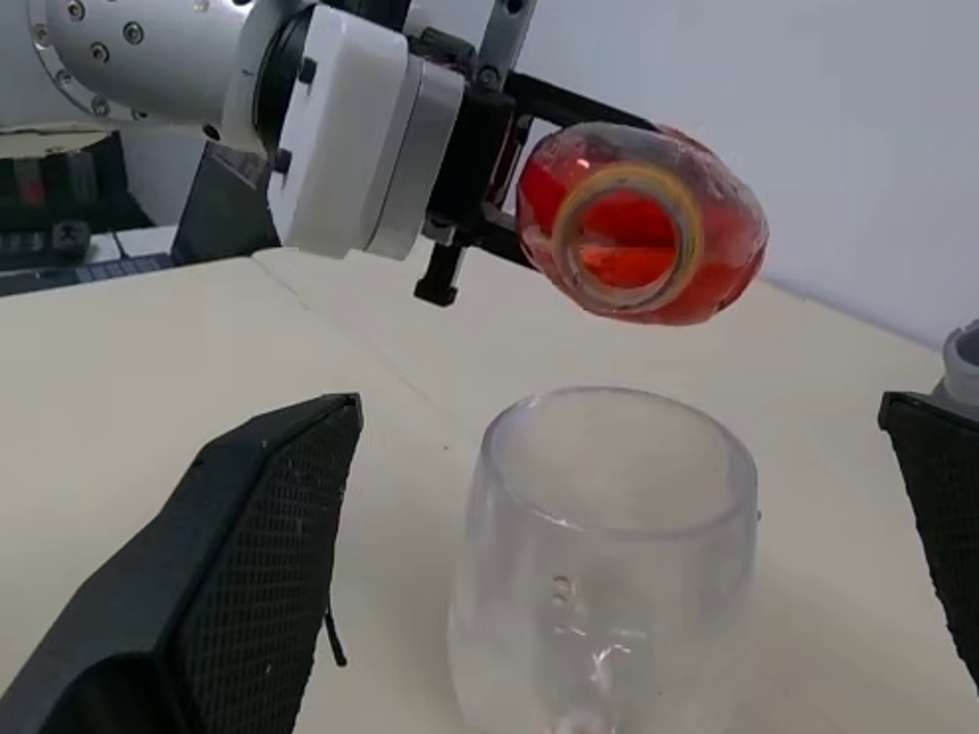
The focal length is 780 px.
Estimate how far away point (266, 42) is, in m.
0.21
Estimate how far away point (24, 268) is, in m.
1.03
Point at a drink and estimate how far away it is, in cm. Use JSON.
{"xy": [639, 236], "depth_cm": 17.6}
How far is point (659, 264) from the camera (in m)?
0.18
